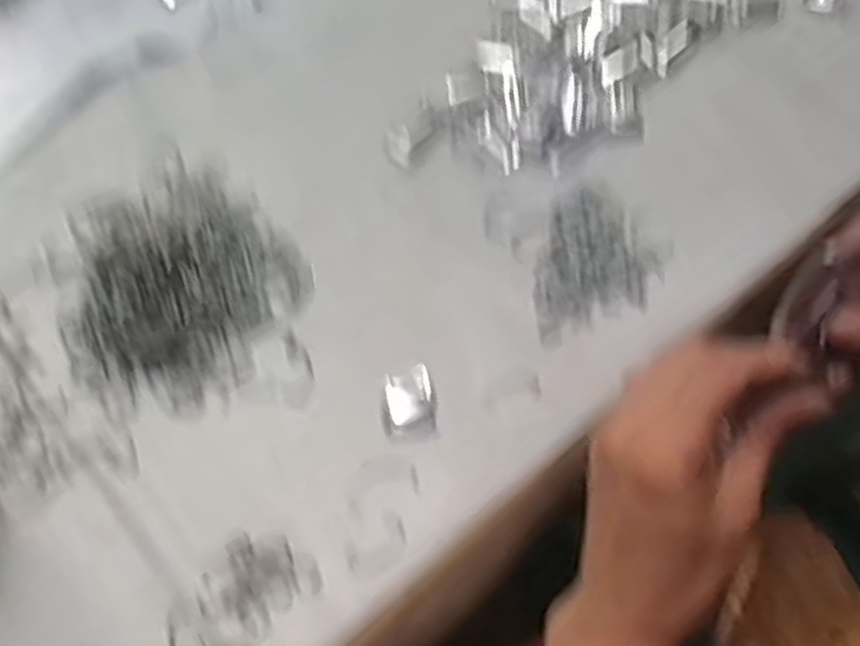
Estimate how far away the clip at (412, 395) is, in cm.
51.0
